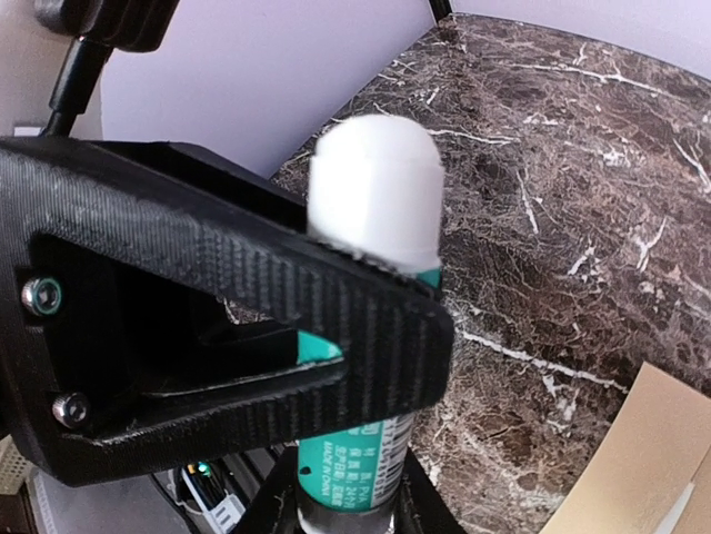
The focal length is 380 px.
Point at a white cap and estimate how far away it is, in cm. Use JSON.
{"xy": [376, 186], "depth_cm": 5.2}
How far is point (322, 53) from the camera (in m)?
0.54
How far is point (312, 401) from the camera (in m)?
0.05
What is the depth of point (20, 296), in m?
0.04
